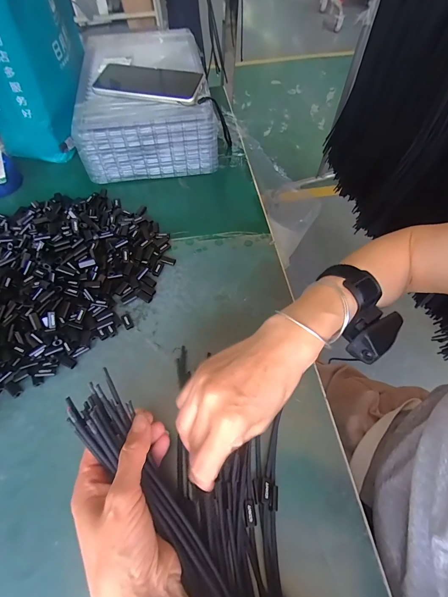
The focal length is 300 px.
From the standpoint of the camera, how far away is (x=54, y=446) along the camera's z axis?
293 mm

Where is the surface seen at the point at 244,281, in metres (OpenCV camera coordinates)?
(0.026, -0.022, 0.390)

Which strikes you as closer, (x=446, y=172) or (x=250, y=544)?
(x=250, y=544)

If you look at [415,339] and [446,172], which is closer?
[446,172]

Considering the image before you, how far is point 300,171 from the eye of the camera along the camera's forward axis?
1.92m

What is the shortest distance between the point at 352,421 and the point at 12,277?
0.46 m

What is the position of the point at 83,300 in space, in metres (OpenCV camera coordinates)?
(-0.168, 0.003, 0.358)

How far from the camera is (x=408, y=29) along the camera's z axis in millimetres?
705

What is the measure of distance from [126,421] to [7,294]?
22.2 centimetres

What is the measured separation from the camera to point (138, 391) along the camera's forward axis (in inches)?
12.57

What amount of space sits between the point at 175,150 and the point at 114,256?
0.667 ft

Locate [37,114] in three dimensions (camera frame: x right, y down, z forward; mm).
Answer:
(-281, -278, 450)

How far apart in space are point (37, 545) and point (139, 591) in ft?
0.44

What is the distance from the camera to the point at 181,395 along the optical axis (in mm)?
260

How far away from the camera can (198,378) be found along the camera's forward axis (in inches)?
9.58

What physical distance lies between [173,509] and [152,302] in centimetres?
21.9

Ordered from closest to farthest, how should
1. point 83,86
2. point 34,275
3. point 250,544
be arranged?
point 250,544 → point 34,275 → point 83,86

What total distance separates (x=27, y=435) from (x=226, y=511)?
20.7 cm

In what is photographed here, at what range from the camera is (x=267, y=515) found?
0.852 ft

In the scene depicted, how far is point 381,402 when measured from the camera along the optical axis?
16.52 inches

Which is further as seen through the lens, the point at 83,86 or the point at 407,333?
the point at 407,333

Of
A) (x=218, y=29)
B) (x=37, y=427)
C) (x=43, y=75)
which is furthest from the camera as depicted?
(x=218, y=29)

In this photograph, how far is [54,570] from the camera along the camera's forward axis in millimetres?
245
